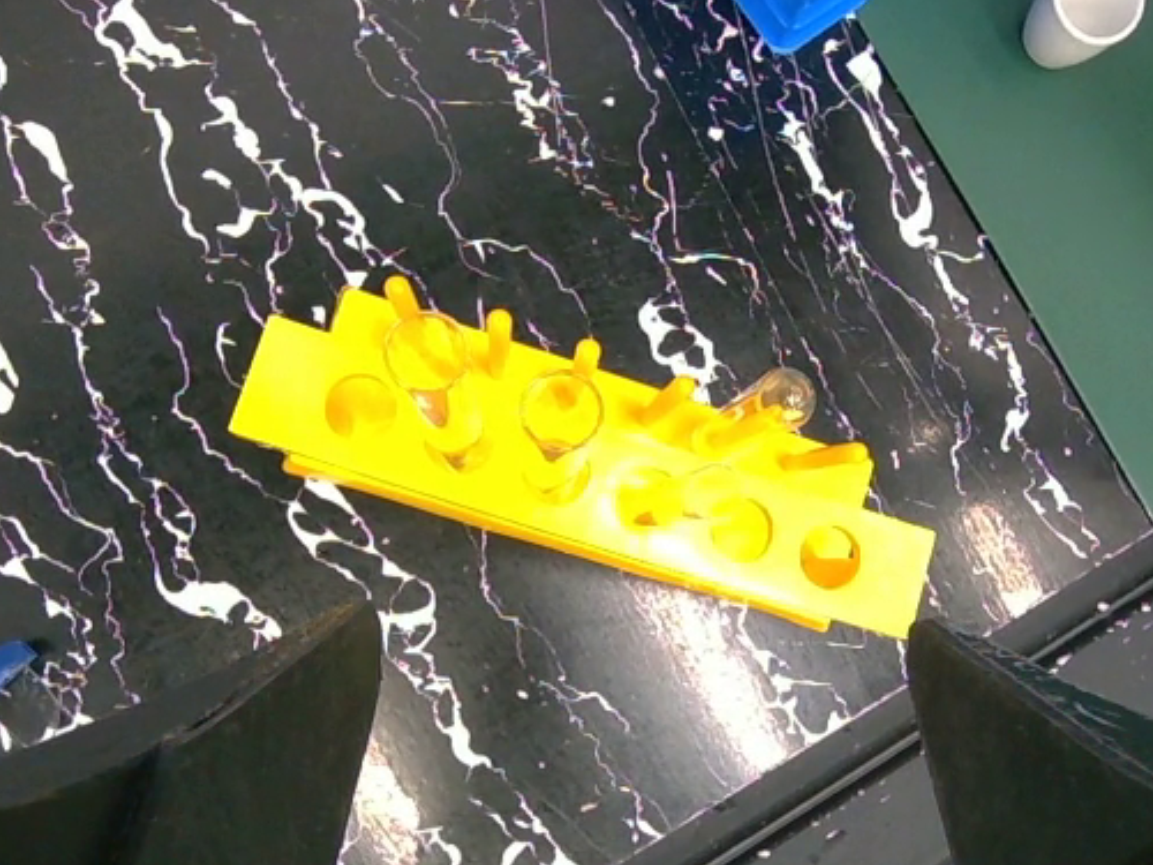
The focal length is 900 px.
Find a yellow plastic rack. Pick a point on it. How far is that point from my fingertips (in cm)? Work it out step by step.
Where the fingertips would meet: pixel (648, 633), depth ≈ 14.9 cm
Yellow plastic rack: pixel (792, 547), depth ≈ 29.8 cm
Ahead = object depth − fingertip depth = 29.8 − 14.9 = 14.9 cm
Right of the fingertips ≈ 4.5 cm
Down from the fingertips ≈ -0.9 cm
Straight-line distance = √(ahead² + right² + down²) = √(14.9² + 4.5² + (-0.9)²) = 15.6 cm
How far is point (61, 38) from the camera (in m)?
0.35
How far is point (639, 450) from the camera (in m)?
0.29
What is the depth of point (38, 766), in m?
0.08
